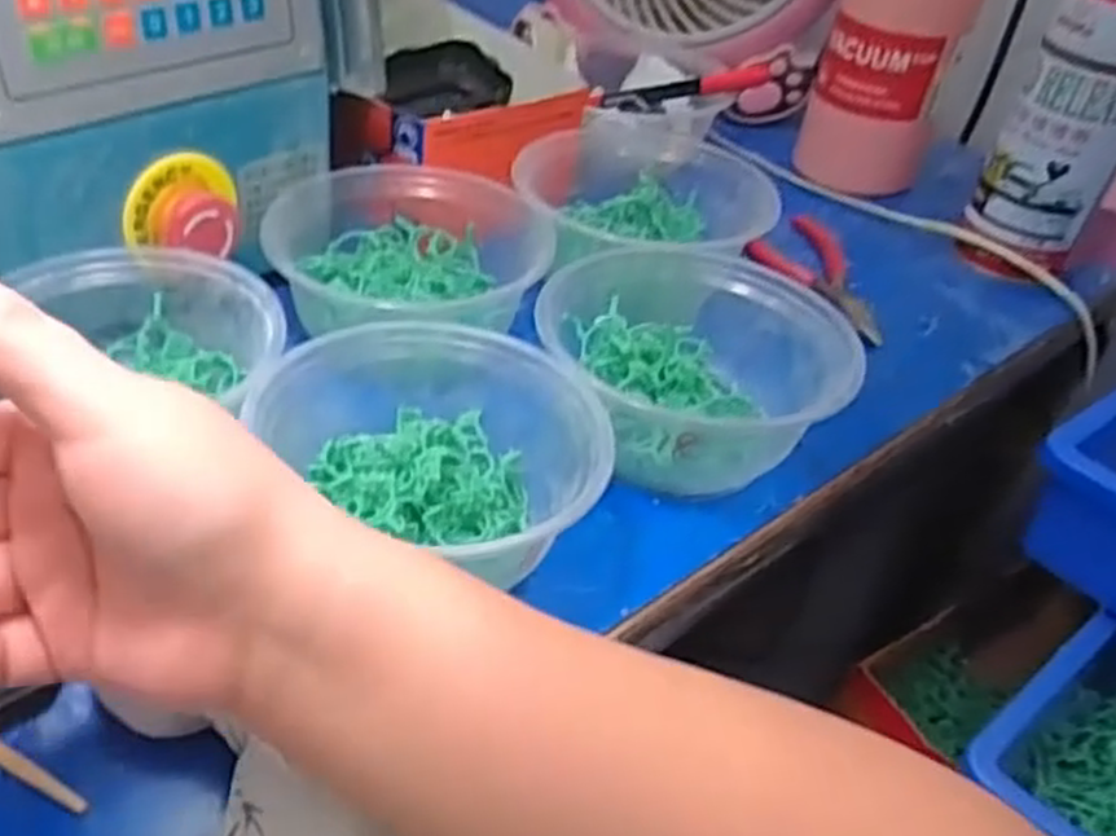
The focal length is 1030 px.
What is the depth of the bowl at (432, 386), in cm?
41.2
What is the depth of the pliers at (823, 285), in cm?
58.6
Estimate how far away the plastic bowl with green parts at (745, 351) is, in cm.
47.2
